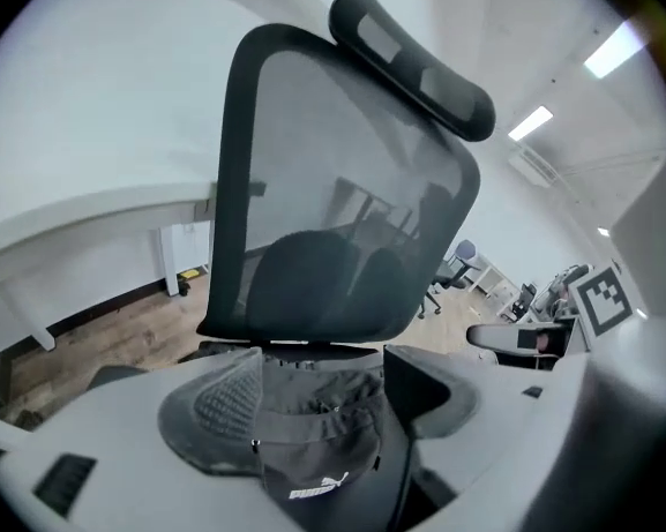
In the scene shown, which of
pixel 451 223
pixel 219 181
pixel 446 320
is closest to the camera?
pixel 219 181

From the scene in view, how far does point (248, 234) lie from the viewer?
0.206m

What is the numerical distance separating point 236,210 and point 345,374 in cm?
37.6

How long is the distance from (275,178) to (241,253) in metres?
0.105

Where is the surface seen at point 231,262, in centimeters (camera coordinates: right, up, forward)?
(-13.4, 0.4, 20.8)

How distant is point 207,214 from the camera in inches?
8.53

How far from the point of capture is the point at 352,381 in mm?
336

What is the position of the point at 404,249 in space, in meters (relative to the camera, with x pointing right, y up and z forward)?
(0.132, 0.030, 0.311)

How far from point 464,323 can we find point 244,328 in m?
2.459

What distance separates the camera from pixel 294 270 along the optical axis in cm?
24.9

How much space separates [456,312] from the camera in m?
1.980

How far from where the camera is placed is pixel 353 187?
232 millimetres

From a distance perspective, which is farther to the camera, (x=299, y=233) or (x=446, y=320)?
(x=446, y=320)

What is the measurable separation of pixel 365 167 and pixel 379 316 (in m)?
0.287

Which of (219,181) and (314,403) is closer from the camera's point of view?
(219,181)

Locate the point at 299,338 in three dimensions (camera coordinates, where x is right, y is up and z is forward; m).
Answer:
(-0.064, -0.143, 0.322)

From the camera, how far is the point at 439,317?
172.1cm

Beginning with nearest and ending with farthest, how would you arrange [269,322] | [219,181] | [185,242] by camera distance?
[219,181] → [269,322] → [185,242]

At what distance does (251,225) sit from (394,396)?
22.4cm

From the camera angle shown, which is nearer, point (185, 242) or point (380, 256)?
point (380, 256)

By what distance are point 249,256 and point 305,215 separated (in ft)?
0.304

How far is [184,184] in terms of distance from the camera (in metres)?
0.153

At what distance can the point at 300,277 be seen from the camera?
25.7cm
